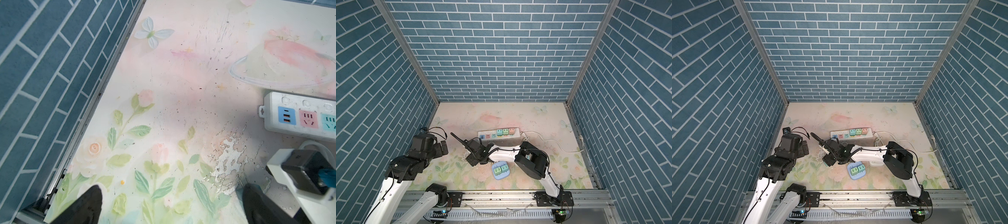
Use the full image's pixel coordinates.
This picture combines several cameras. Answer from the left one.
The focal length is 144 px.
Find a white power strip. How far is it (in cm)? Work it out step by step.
Location: (282, 120)
Edge pixels: (318, 139), (325, 99)
Size in the image = sqrt((325 - 318)^2 + (139 - 99)^2) = 41 px
Real size ≈ 8.4 cm
Distance = focal length * real size / size in the image = 144 * 8.4 / 41 = 29.5 cm
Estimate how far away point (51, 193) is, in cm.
32.7
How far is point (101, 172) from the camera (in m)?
0.32
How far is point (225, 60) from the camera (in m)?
0.40
